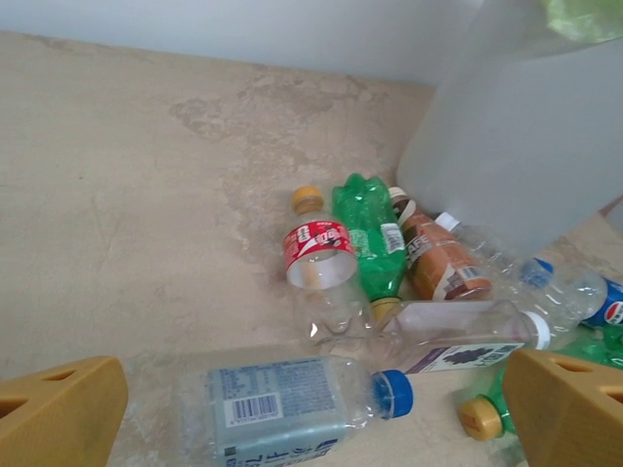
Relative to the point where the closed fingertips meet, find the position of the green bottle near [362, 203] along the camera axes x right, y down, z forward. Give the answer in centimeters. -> (5.5, -6.2, 29.2)
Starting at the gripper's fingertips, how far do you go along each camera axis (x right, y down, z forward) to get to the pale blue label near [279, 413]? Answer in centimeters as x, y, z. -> (-1.7, 7.1, 12.4)
